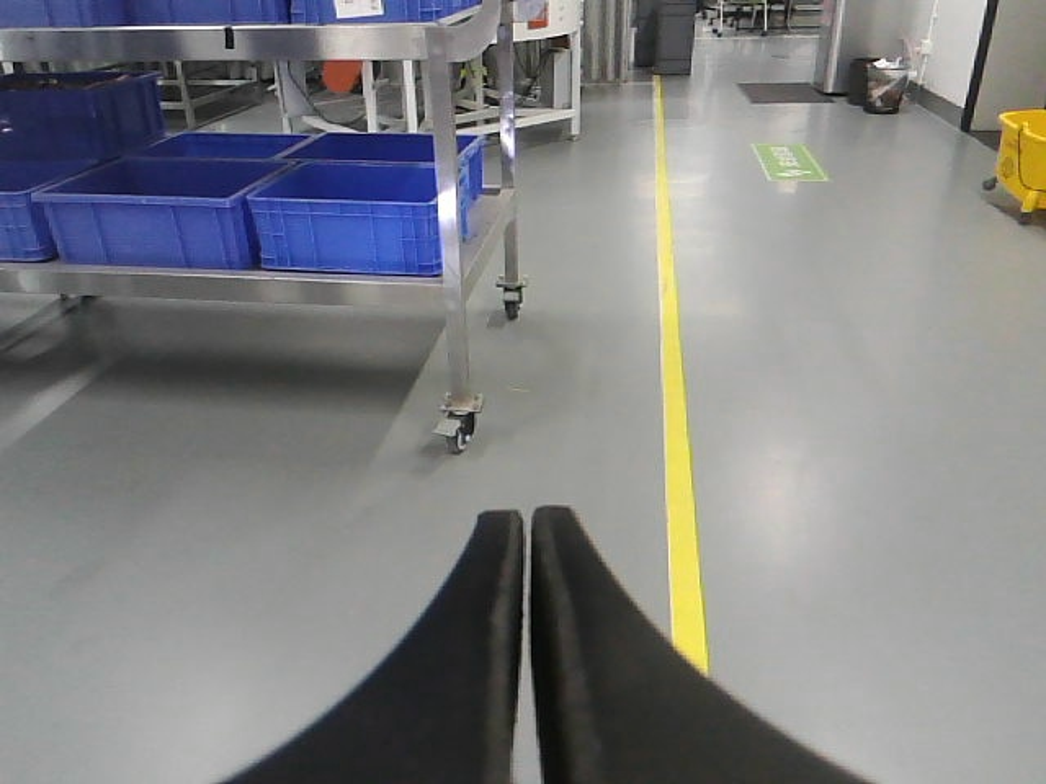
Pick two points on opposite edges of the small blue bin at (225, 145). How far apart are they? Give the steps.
Actual span ~ 37.6 cm
Edges: (156, 144), (293, 147)
Span in the image = sqrt((293 - 156)**2 + (147 - 144)**2) = 137 px
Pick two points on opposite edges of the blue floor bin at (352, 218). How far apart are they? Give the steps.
Actual span ~ 40.4 cm
Edges: (253, 214), (437, 222)
Span in the image = sqrt((437 - 253)**2 + (222 - 214)**2) = 184 px
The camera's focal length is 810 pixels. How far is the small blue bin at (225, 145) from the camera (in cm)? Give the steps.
Depth = focal length * actual span / span in the image = 810 * 37.6 / 137 = 222.3 cm
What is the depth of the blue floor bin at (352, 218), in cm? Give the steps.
Depth = focal length * actual span / span in the image = 810 * 40.4 / 184 = 177.8 cm
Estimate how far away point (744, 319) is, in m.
2.399
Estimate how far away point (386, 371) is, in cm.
216.7
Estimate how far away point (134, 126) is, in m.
2.176
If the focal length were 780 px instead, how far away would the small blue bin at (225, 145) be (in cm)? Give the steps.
Depth = focal length * actual span / span in the image = 780 * 37.6 / 137 = 214.1 cm
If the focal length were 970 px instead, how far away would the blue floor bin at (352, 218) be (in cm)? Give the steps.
Depth = focal length * actual span / span in the image = 970 * 40.4 / 184 = 213.0 cm
